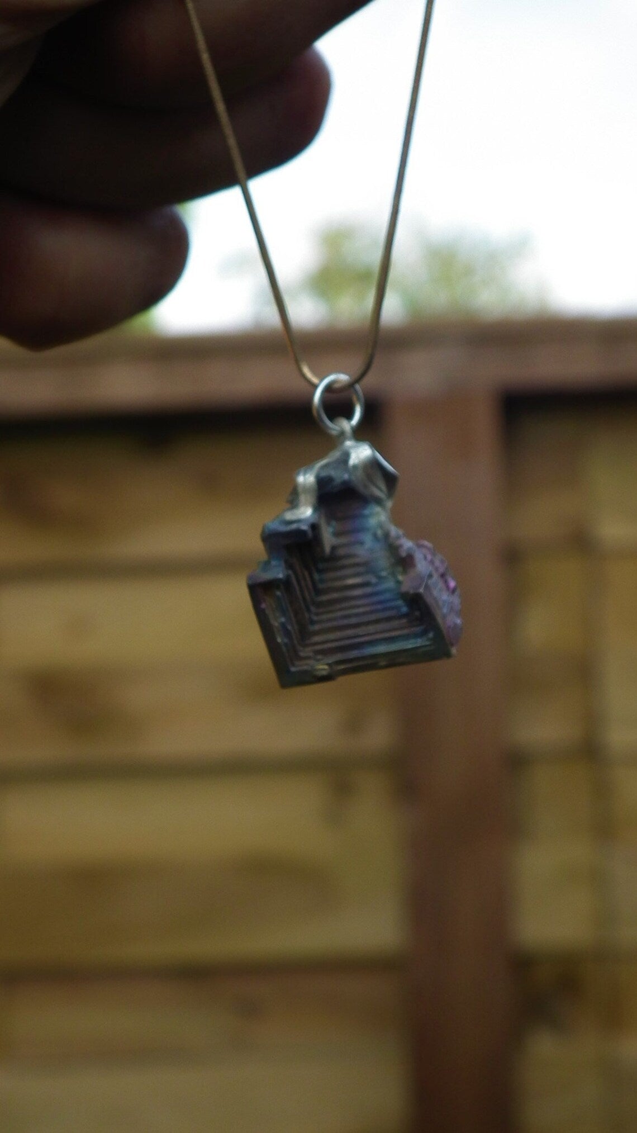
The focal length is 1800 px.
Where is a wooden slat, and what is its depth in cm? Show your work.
Position in the image: (556, 857)
Edge pixels: (554, 952), (559, 762)
Size in the image = √((559 - 554)² + (952 - 762)²) = 190 px
Actual size ≈ 12.0 cm
Distance from the camera = focal length × actual size / size in the image = 1800 × 12.0 / 190 = 113.7 cm
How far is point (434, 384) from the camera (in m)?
1.13
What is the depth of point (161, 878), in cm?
115.1
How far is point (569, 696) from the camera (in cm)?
114.5
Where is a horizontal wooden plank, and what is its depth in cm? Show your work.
Position in the image: (546, 476)
Edge pixels: (541, 545), (551, 406)
Size in the image = √((551 - 541)² + (545 - 406)²) = 139 px
Actual size ≈ 9.0 cm
Distance from the camera = focal length × actual size / size in the image = 1800 × 9.0 / 139 = 116.5 cm
